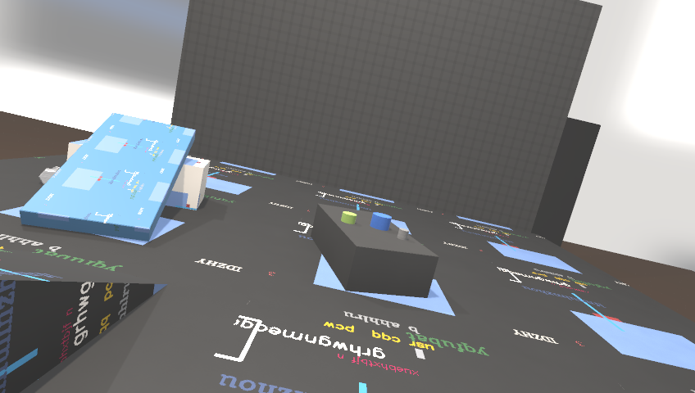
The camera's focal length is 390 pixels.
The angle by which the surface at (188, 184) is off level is 90 degrees.
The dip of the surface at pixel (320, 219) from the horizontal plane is 90 degrees.
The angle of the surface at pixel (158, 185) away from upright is 68 degrees.
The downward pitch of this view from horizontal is 9 degrees.
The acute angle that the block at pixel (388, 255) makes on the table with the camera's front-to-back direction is 20 degrees.
